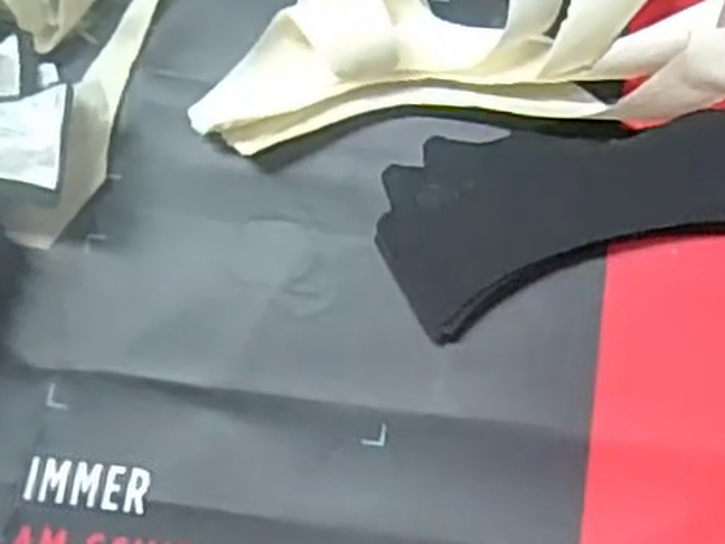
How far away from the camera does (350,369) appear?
315 mm

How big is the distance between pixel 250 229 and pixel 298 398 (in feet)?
0.179

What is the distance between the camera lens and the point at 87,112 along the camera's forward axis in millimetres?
327

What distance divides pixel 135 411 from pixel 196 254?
0.049 meters

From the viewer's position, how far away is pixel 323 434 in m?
0.314

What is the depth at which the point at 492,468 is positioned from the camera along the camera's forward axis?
0.996 feet

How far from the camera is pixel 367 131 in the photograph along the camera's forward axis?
33.2 cm

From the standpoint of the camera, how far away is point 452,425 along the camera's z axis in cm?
30.8

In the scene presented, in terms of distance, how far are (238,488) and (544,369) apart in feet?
0.309

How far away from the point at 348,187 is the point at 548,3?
3.30 inches

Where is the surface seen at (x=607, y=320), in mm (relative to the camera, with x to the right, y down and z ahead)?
(73, 15, 306)

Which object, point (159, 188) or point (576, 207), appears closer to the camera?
point (576, 207)

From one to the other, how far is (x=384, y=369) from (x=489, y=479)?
0.146 feet

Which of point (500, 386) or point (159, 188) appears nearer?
point (500, 386)

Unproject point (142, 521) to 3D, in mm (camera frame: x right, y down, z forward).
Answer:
(-61, 70, 316)

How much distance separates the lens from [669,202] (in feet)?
0.984

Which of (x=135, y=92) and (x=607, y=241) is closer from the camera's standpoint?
(x=607, y=241)

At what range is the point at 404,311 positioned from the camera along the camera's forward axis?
313mm

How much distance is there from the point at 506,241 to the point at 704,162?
6.4 cm

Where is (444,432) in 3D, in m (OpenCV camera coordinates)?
(0.025, 0.047, 0.308)

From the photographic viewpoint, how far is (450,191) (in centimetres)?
31.2
